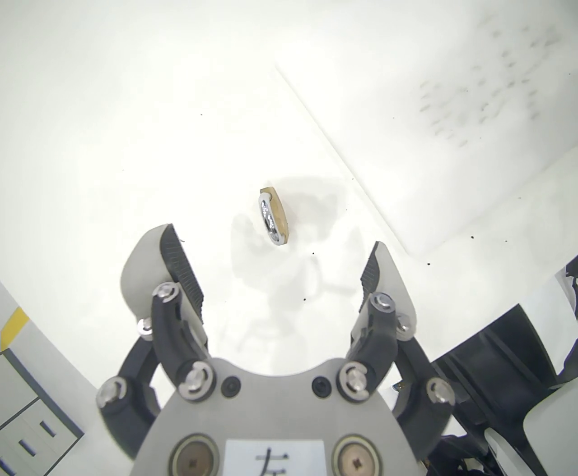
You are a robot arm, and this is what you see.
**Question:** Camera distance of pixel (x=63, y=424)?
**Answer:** It's about 45 inches away.

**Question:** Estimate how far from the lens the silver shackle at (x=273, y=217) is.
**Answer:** Roughly 5 inches from the viewpoint.

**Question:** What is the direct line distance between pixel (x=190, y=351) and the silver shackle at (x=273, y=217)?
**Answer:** It's about 3 inches.

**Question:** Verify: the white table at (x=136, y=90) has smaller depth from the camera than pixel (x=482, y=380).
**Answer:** Yes

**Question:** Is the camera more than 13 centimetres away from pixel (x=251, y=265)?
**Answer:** Yes

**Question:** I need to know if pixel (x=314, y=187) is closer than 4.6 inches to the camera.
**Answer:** No

